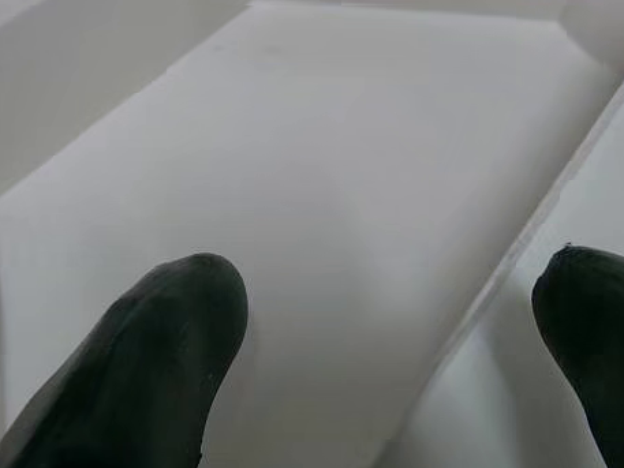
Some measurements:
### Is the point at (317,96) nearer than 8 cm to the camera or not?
no

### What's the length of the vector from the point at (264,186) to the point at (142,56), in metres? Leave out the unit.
0.074

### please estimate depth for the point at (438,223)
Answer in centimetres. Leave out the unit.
14.4

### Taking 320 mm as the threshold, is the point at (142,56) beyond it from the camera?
no

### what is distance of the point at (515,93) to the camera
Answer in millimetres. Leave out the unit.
180

